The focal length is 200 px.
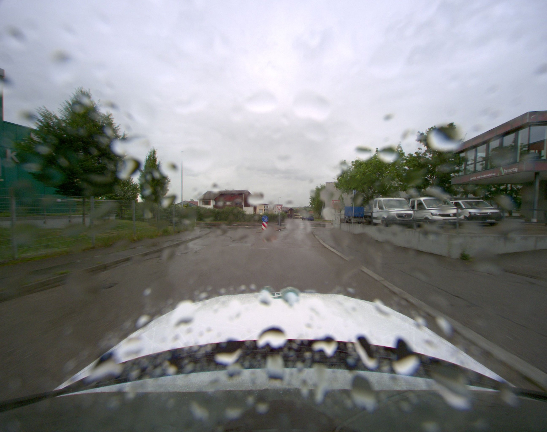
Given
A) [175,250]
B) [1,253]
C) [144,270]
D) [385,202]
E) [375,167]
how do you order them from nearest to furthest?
[144,270] → [1,253] → [175,250] → [385,202] → [375,167]

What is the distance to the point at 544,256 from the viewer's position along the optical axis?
575 centimetres

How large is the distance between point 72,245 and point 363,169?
21931 millimetres

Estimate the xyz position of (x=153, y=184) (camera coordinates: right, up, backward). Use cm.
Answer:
(-1010, 244, -1663)

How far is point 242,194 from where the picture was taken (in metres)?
57.8

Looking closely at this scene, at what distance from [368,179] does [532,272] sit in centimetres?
1618

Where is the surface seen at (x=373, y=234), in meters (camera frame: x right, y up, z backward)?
(5.53, -1.11, -11.78)

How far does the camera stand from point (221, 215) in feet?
161

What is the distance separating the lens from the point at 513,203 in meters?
24.8

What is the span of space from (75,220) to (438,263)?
18.8 metres

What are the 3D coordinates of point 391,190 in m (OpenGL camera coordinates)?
(11.66, 2.47, -20.96)

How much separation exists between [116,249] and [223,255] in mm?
4741

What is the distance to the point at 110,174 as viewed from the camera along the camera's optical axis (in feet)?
35.9

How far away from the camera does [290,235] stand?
607 inches

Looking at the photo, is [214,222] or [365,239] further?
[214,222]

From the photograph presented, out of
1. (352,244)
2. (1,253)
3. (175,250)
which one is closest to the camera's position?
(1,253)

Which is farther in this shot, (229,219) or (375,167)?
(229,219)

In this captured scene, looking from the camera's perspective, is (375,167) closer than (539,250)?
No

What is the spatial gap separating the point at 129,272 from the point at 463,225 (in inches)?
759

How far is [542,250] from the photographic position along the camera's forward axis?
6185 mm

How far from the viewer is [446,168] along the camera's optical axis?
2421 cm

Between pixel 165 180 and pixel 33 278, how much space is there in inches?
576

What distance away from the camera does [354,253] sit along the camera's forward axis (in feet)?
25.6
